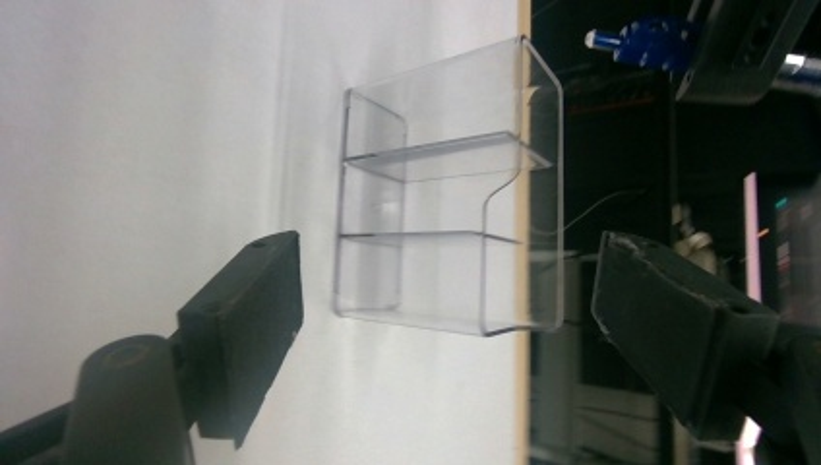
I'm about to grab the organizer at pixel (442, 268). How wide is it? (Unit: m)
0.115 meters.

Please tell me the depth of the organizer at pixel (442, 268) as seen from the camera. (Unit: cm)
18.3 centimeters.

